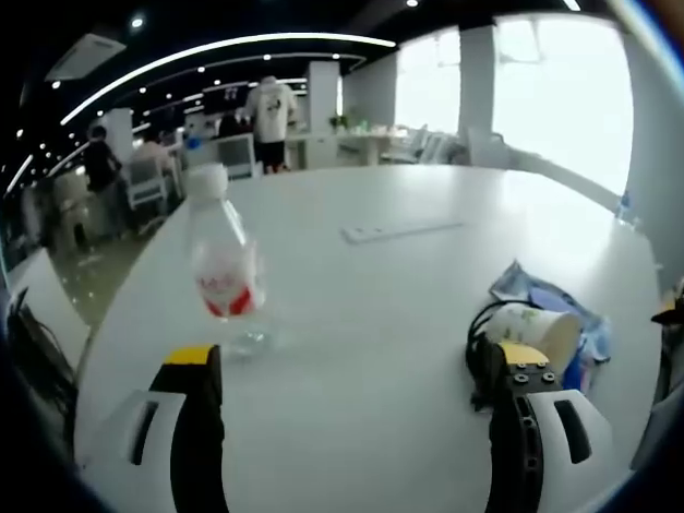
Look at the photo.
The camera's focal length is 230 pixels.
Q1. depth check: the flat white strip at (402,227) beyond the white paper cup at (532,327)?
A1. Yes.

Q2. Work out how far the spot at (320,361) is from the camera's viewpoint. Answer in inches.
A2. 7.9 inches.

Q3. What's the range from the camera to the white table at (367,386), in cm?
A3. 17.8 centimetres.

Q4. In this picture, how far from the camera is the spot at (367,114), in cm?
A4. 464.8 centimetres.

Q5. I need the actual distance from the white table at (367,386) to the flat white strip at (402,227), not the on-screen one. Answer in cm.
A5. 32.1 centimetres.

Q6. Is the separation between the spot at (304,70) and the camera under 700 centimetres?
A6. Yes.

